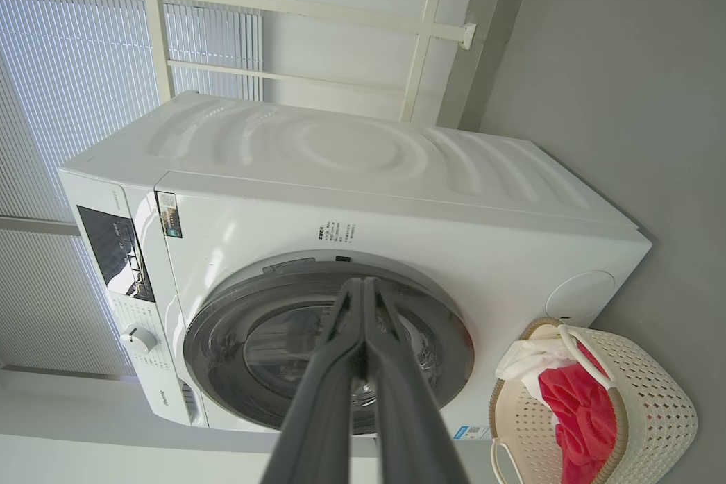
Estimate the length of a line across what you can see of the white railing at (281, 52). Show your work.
Real span ≈ 85.5 cm
Opposite edges: (153, 52), (427, 52)
Apparent span = 427 - 153 = 274 px
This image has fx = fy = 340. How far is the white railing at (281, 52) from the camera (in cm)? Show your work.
Distance from the camera = focal length × real span / apparent span = 340 × 85.5 / 274 = 106.1 cm
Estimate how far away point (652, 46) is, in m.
0.491
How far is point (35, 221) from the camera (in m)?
1.463
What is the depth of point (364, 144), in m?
0.622
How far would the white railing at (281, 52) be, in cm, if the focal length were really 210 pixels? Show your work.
Distance from the camera = focal length × real span / apparent span = 210 × 85.5 / 274 = 65.5 cm
